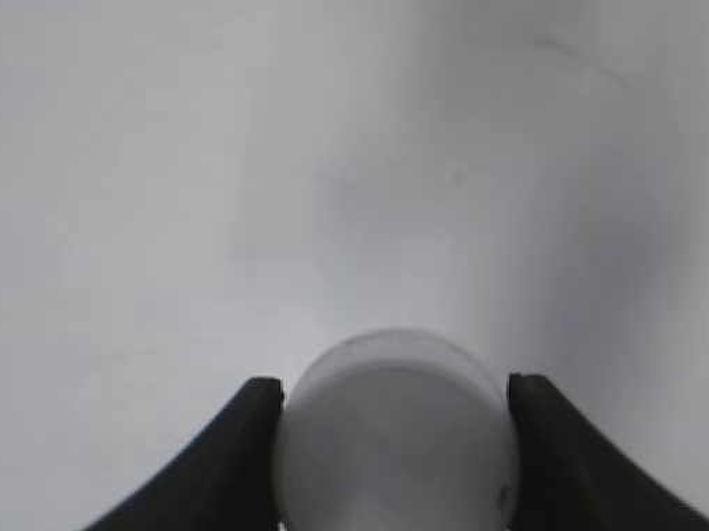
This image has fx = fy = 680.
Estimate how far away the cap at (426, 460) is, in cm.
10.6
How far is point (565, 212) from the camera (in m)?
0.219
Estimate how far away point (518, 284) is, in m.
0.222
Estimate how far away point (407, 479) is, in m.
0.102
